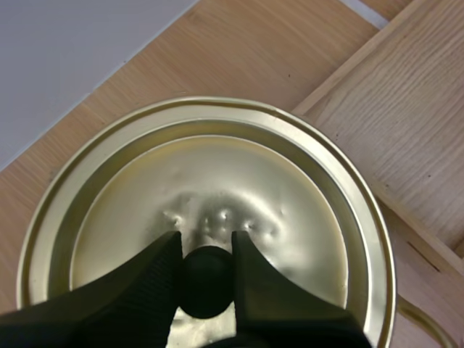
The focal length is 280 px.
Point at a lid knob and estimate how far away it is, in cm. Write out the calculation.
Position in the image: (206, 284)
Edges: (205, 246), (205, 318)
Size in pixels = 318 − 246 = 72 px
Real size ≈ 2.9 cm
Depth = focal length × real size ÷ size in pixels = 280 × 2.9 ÷ 72 = 11.3 cm
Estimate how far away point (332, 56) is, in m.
0.245
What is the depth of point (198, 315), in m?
0.113
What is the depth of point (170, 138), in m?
0.150
